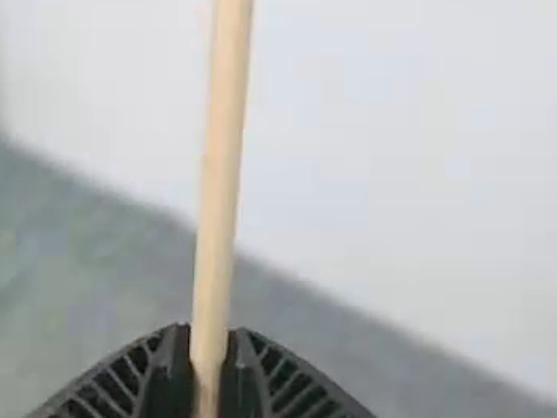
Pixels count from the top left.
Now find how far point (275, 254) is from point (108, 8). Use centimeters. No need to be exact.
Close to 22 centimeters.
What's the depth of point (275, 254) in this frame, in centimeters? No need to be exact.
Depth: 55 centimeters.
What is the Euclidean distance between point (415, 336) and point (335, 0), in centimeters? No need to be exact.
Around 24 centimeters, point to point.
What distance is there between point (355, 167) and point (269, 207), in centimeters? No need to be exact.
It's about 8 centimeters.
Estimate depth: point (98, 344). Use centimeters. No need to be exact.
Around 46 centimeters.
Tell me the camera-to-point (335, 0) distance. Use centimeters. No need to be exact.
I'd estimate 43 centimeters.
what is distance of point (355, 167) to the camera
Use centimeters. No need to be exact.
Somewhere near 48 centimeters.
